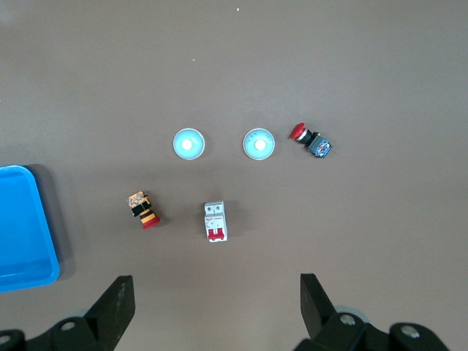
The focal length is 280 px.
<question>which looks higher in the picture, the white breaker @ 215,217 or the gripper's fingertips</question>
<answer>The white breaker @ 215,217 is higher in the picture.</answer>
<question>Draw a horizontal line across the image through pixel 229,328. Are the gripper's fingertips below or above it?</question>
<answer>The gripper's fingertips appear above pixel 229,328 in the image.</answer>
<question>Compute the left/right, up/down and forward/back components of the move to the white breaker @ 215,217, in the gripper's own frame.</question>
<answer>It's 1.0 inches to the left, 2.5 inches down and 14.9 inches forward.</answer>
